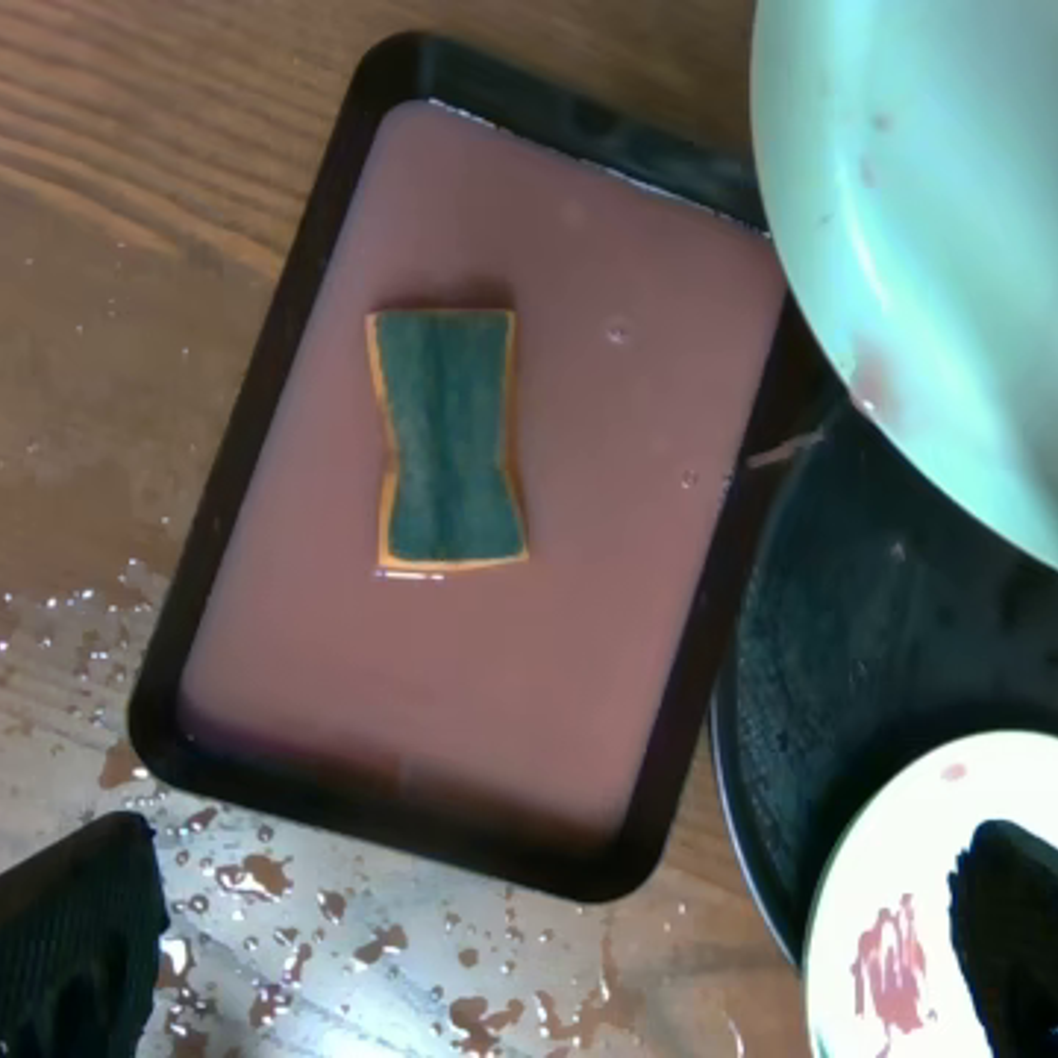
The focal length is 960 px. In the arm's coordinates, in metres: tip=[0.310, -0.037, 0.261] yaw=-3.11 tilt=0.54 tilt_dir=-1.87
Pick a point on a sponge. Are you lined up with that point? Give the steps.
Sponge: at (448, 442)
Spot straight below the gripper: (423, 656)
Gap right in the image: about 0.007 m
Gap up in the image: about 0.079 m
Image right, in the arm's axes = (cos(yaw), sin(yaw)) = (cos(-3.11), sin(-3.11)) = (-1.000, -0.032)
Image up, in the arm's axes = (-sin(yaw), cos(yaw)) = (0.032, -1.000)
Move = gap right * image right + gap up * image up = 0.007 * (-1.000, -0.032) + 0.079 * (0.032, -1.000) = (-0.004, -0.079) m
Goal = tip + move = (0.310, -0.037) + (-0.004, -0.079) = (0.306, -0.116) m
Distance to move = sqrt((-0.004)^2 + (-0.079)^2) = 0.079 m
Lined up (within 0.02 m)? 0.079 >= 0.02, so no
